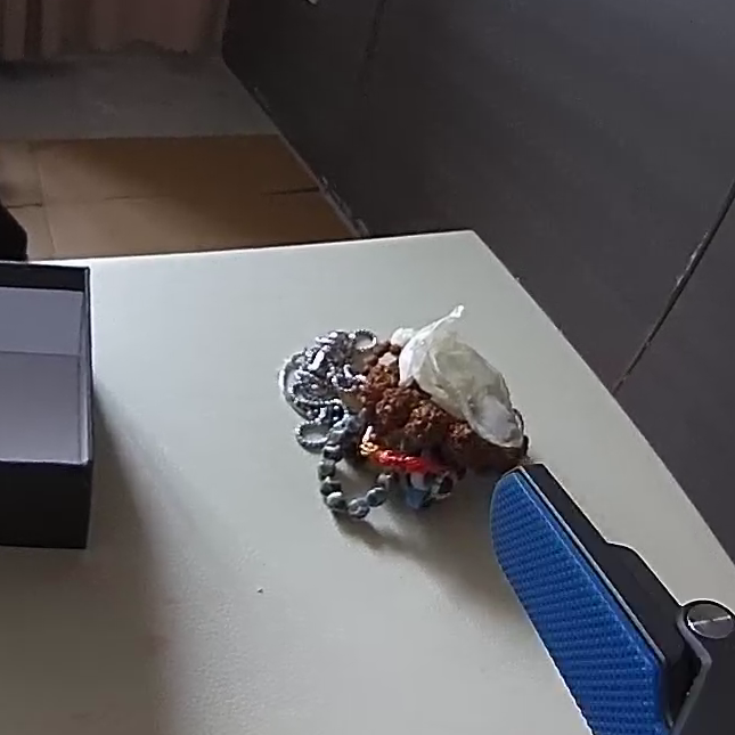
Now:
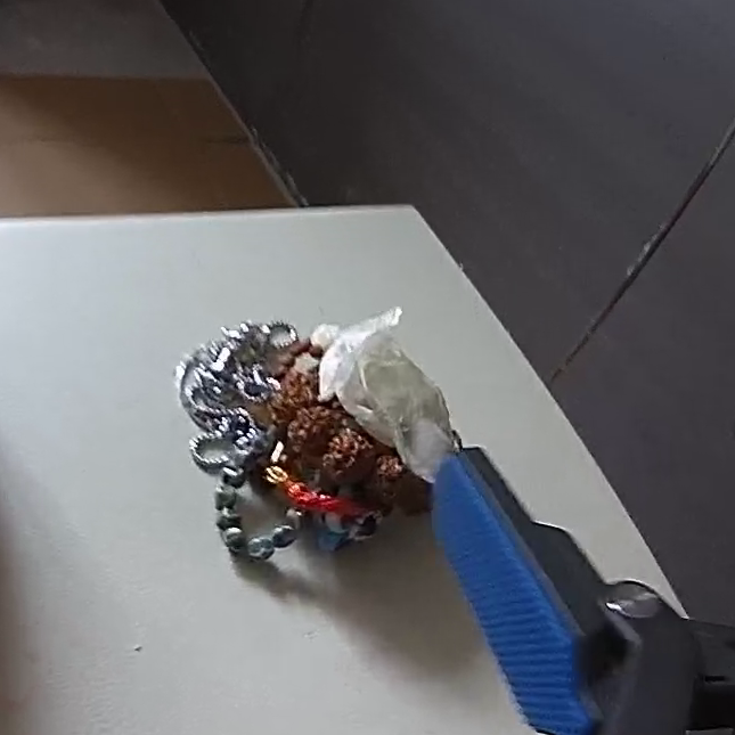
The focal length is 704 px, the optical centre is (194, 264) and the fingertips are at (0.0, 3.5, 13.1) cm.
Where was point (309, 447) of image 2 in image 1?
[394, 419]
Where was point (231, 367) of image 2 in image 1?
[325, 367]
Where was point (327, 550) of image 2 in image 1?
[413, 508]
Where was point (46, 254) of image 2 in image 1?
[159, 280]
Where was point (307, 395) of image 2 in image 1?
[389, 380]
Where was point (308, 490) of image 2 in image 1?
[395, 454]
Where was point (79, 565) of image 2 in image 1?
[207, 526]
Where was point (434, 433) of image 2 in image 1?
[498, 409]
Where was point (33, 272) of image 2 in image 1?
[150, 295]
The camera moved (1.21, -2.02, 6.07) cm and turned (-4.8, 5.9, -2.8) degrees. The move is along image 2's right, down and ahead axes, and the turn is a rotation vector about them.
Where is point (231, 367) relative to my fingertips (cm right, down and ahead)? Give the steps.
Same point in image 1: (325, 367)
Lens distortion: small
Corrected for the turn = (325, 367) rotated by (4.8, -5.9, 2.8) degrees = (247, 311)
Parallax in y = 311 − 367 = -56 px
Pixels from centre = 311 − 264 = 47 px
Depth = (focal length × move down − pixels from centre × move ahead) / parallax = (704 × (-2.02) − 47 × 6.07) / (-56) = (-1422.08 − 285.29) / (-56) = -1707.37 / (-56) = 30.5 cm
Right of the camera = (x − centre x) × depth / focal length = (231 − 194) × 30.5 / 704 = 1.6 cm
Down from the camera = (y − centre y) × depth / focal length = (367 − 264) × 30.5 / 704 = 4.5 cm
From the fingertips = (right, down, depth) − fingertips = (1.6, 4.5, 30.5) − (0.0, 3.5, 13.1) = (1.6, 1.0, 17.4) cm
Between the fingers? no
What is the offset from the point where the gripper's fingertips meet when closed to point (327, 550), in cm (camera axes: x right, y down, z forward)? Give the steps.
Same point in image 1: (413, 508)
Lens distortion: large, but it has little effect on this depth
Corrected for the turn = (413, 508) rotated by (4.8, -5.9, 2.8) degrees = (321, 447)
Parallax in y = 447 − 550 = -103 px
Pixels from centre = 447 − 264 = 183 px
Depth = (focal length × move down − pixels from centre × move ahead) / parallax = (704 × (-2.02) − 183 × 6.07) / (-103) = (-1422.08 − 1110.81) / (-103) = -2532.89 / (-103) = 24.6 cm
Right of the camera ≈ 5.0 cm
Down from the camera ≈ 10.8 cm
From the fingertips = (right, down, depth) − fingertips = (5.0, 10.8, 24.6) − (0.0, 3.5, 13.1) = (5.0, 7.3, 11.5) cm
Between the fingers? no
